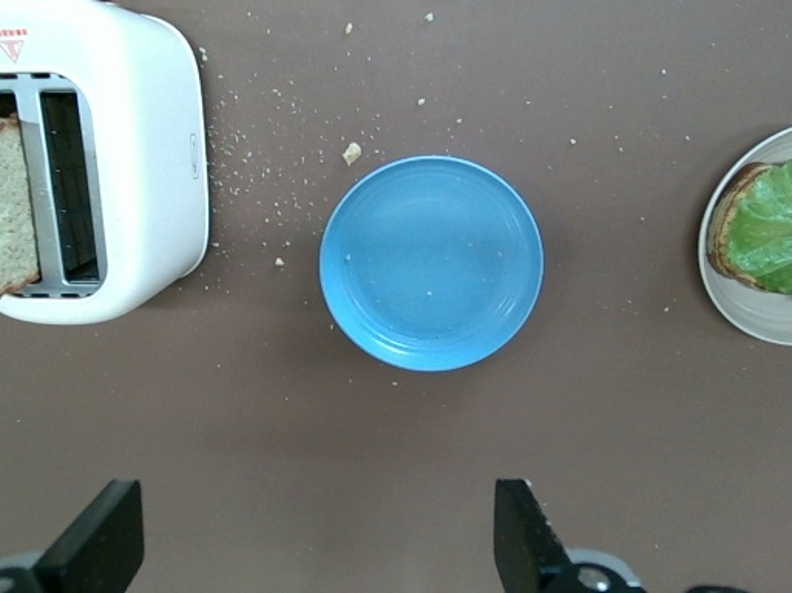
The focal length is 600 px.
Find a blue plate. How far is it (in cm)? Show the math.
Position in the image: (431, 252)
Opposite edges: (320, 263), (542, 263)
Span in pixels = 542 - 320 = 222 px
True span ≈ 19.8 cm
Depth = focal length × true span / span in pixels = 600 × 19.8 / 222 = 53.5 cm
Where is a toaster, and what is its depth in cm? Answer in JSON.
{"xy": [98, 77], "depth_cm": 37.5}
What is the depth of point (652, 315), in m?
0.558
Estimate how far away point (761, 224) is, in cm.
49.9
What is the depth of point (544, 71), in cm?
50.9
